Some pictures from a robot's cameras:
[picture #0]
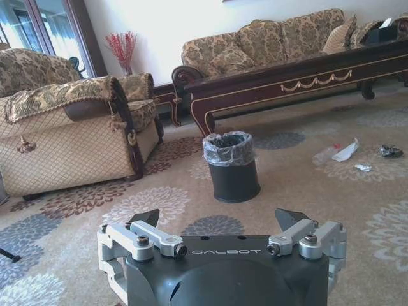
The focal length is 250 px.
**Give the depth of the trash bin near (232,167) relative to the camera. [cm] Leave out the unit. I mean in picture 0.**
108

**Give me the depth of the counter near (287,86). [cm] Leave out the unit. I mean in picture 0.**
164

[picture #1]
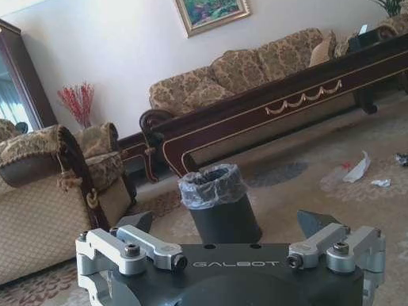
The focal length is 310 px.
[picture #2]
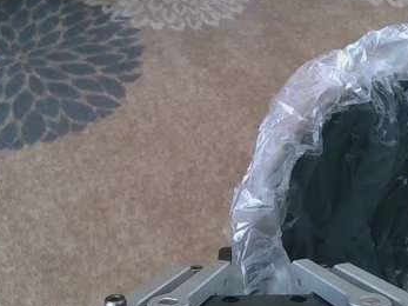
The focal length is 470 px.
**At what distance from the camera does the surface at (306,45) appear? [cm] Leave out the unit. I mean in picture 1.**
342

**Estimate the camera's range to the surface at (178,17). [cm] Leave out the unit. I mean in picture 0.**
338

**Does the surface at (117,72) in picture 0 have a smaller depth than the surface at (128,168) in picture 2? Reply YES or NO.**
NO

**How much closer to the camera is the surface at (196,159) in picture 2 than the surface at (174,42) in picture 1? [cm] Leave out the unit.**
305

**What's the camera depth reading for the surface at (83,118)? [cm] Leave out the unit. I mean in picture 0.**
142

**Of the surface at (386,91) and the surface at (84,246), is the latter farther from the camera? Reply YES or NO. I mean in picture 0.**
NO

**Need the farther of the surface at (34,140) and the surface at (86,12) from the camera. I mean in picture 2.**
surface at (86,12)

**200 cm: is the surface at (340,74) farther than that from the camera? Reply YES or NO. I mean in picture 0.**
NO

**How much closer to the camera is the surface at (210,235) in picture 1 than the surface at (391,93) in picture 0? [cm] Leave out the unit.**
131

